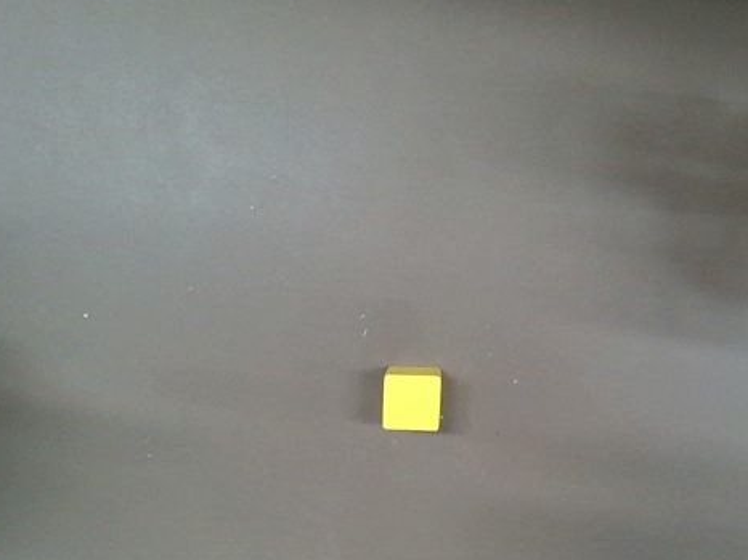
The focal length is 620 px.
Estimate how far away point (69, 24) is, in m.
0.544
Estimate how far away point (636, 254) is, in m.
0.562
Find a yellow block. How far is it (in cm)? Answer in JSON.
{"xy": [411, 400], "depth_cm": 53.8}
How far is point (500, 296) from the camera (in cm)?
57.0
